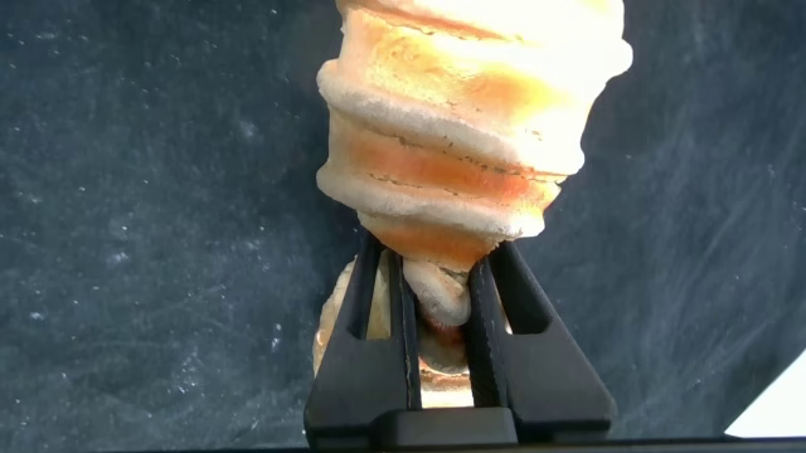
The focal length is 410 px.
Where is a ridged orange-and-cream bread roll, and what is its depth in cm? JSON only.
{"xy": [462, 82], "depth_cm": 6.5}
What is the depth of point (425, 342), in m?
0.09
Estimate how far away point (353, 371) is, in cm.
7.1
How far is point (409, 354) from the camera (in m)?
0.08
